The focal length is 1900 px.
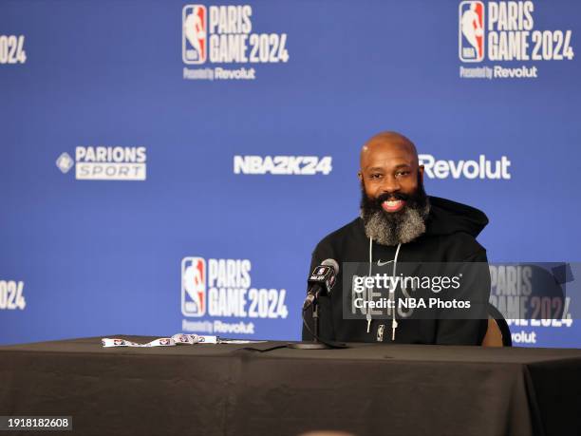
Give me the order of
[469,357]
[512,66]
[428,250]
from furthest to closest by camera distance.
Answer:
[512,66] > [428,250] > [469,357]

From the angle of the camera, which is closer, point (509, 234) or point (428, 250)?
point (428, 250)

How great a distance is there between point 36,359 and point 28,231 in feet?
20.1

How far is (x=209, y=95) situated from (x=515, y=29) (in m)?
1.93

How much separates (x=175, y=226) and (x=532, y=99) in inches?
91.3

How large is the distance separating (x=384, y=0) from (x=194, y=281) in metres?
1.96

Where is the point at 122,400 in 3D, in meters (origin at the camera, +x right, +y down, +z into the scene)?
(-0.48, 0.52, 5.44)

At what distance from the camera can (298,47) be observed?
10793 millimetres

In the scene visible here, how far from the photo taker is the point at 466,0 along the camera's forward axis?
1026 cm

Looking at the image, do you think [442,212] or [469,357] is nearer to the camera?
[469,357]

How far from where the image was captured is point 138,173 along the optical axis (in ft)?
36.9

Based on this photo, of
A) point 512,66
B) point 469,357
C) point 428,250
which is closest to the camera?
point 469,357

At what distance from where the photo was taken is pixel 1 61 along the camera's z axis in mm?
11777

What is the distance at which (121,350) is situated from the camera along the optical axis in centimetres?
562

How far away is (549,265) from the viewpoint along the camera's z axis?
9.97m

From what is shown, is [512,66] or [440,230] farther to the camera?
[512,66]

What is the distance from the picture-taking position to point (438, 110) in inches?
408

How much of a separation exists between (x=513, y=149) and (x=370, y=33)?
1.11 metres

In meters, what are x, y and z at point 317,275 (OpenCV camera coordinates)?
(0.08, 0.18, 5.75)

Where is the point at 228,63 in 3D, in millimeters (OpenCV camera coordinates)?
(-359, -893, 10964)

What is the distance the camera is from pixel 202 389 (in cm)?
532

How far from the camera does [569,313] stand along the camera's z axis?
9973mm

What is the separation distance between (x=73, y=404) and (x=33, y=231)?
621 cm
